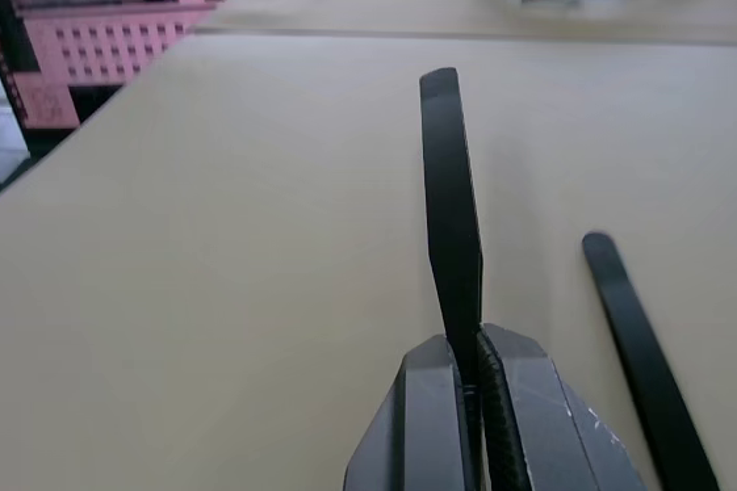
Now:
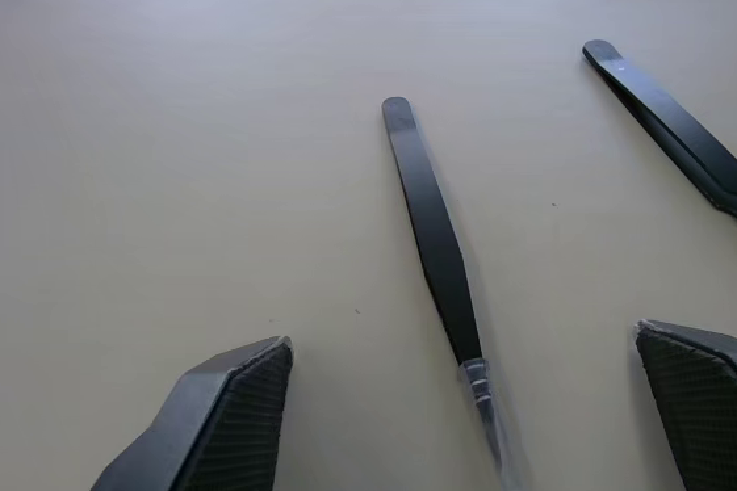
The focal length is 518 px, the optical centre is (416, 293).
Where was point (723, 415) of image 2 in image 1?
on the gripper
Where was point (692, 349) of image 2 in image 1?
on the gripper
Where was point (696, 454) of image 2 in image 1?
on the gripper
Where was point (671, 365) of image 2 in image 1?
on the gripper
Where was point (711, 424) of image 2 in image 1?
on the gripper
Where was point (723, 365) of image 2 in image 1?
on the gripper
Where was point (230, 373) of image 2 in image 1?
on the gripper
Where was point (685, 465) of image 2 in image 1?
on the gripper
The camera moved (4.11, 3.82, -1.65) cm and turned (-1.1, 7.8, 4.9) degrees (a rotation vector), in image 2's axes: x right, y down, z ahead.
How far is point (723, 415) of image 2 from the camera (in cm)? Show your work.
In image 1: it moves with the camera, so can't triangulate
Estimated depth ≈ 7.2 cm
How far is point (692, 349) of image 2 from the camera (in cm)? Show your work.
In image 1: it moves with the camera, so can't triangulate
Estimated depth ≈ 8.0 cm
